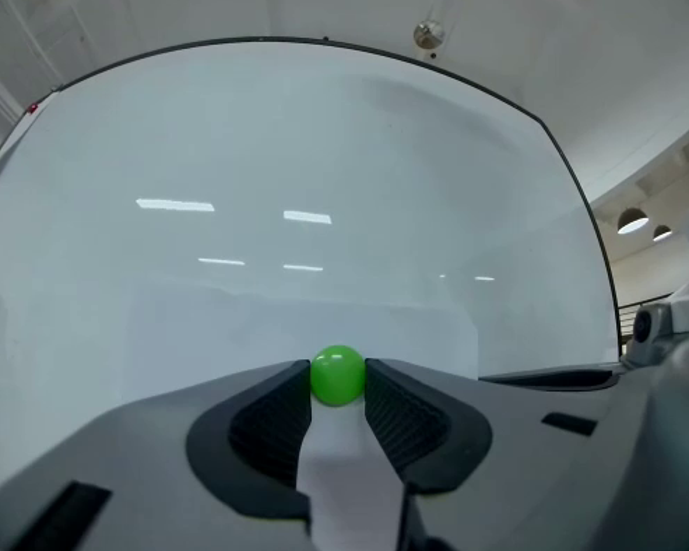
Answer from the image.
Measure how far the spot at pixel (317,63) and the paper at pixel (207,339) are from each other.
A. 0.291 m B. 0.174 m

A.

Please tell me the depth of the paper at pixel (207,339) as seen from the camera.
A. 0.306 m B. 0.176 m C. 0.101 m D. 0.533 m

C.

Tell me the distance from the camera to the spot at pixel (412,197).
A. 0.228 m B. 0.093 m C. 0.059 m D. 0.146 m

D.

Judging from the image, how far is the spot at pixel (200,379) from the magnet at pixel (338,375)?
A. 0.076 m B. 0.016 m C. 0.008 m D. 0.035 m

A.

